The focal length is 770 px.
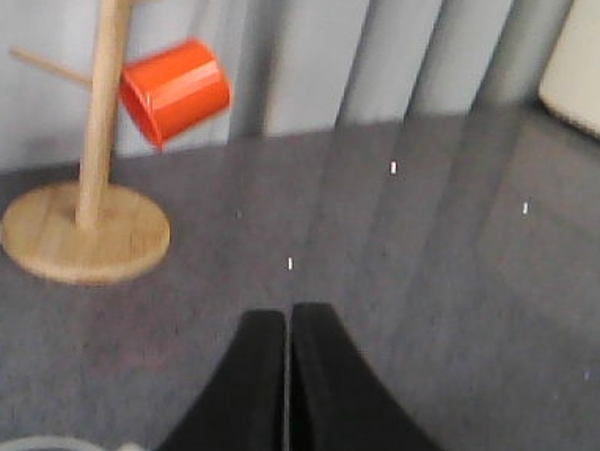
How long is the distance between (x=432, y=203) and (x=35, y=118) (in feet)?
1.252

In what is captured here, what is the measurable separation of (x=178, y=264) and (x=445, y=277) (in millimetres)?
226

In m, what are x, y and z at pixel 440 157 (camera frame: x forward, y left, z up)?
(0.863, -0.159, 0.076)

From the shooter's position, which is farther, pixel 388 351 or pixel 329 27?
pixel 329 27

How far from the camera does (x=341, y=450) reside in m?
0.077

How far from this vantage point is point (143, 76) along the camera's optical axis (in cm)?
55.2

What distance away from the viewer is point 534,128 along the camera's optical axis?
100.1cm

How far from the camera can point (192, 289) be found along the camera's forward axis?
0.586 metres

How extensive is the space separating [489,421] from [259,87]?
1.328ft

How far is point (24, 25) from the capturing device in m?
0.599

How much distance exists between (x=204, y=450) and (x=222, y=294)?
514mm

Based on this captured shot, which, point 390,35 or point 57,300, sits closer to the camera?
point 57,300

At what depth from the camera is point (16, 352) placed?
1.649 ft

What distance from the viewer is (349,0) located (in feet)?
2.518

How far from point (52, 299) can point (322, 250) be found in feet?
0.740

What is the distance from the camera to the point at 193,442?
0.258 feet

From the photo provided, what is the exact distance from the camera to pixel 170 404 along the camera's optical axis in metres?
0.489

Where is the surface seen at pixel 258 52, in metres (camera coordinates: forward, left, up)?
(0.742, 0.041, 0.169)

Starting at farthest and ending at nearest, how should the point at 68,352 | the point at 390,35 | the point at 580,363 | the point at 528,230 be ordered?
the point at 390,35
the point at 528,230
the point at 580,363
the point at 68,352

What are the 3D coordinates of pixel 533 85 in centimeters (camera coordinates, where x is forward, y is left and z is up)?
(103.6, -31.8, 19.0)

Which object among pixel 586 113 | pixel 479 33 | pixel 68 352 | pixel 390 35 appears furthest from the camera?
pixel 586 113

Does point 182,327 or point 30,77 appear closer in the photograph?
point 182,327

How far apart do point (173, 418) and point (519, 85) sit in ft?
2.379
